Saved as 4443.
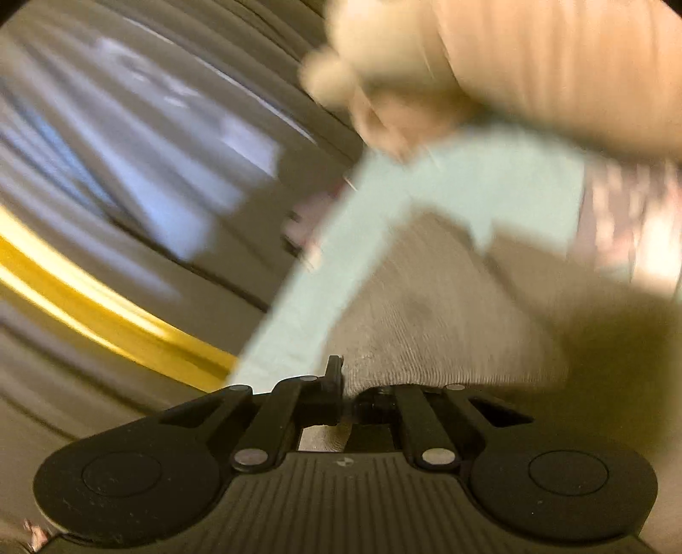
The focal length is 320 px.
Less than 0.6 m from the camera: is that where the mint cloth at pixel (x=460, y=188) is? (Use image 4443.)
Yes.

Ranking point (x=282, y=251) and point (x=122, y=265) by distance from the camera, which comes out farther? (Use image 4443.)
Point (x=282, y=251).

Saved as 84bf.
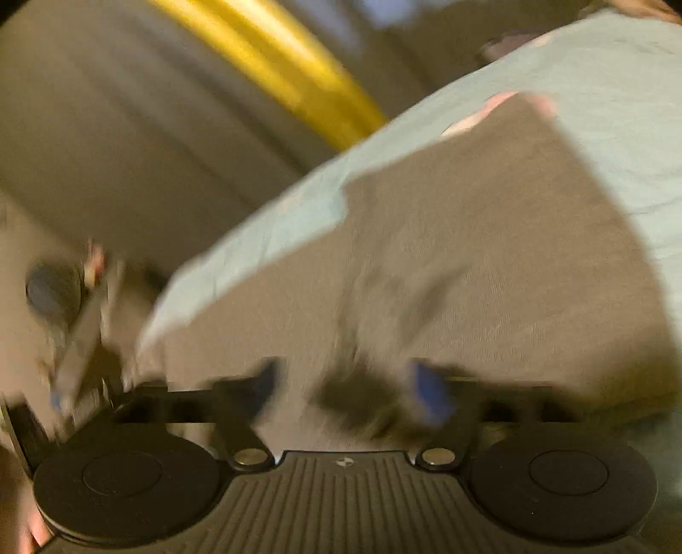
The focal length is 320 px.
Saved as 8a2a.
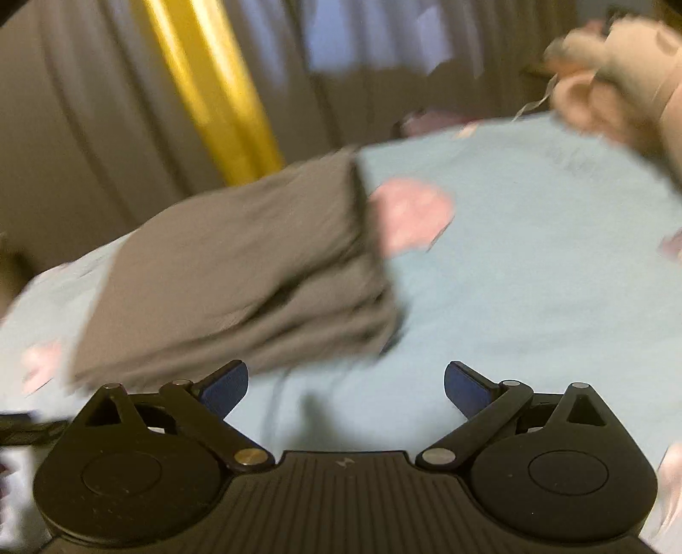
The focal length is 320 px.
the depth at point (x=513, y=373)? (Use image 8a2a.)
Roughly 0.197 m.

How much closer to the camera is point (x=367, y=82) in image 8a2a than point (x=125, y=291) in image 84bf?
0.410 m.

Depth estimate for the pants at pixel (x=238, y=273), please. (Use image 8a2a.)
Roughly 0.251 m.

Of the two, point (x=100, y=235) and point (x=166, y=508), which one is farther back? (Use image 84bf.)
Point (x=100, y=235).

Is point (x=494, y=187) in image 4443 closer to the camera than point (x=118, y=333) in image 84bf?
Yes.

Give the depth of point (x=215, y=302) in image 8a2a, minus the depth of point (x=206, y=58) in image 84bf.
-0.694 m.

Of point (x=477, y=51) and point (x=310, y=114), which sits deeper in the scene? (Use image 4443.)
Point (x=310, y=114).

